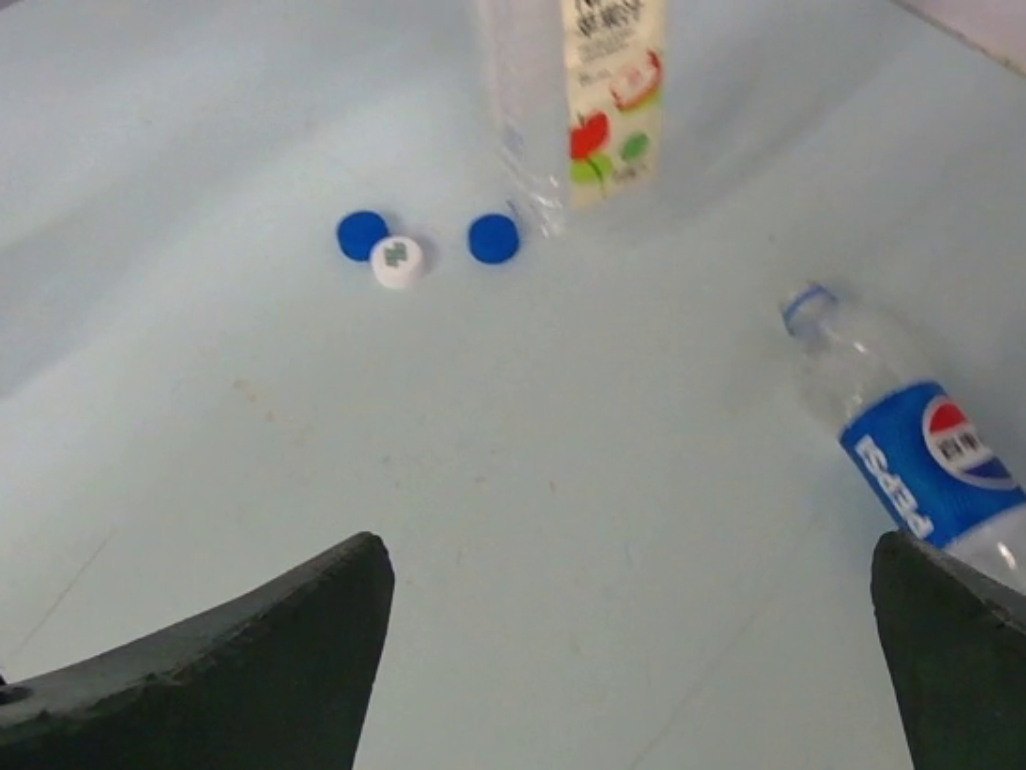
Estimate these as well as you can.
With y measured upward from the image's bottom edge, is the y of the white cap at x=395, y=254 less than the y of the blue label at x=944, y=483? No
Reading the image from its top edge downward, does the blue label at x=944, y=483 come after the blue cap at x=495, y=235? Yes
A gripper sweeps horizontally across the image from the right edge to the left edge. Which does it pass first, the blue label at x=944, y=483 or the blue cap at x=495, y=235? The blue label
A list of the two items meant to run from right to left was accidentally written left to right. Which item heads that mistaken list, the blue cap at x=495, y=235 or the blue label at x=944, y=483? The blue cap
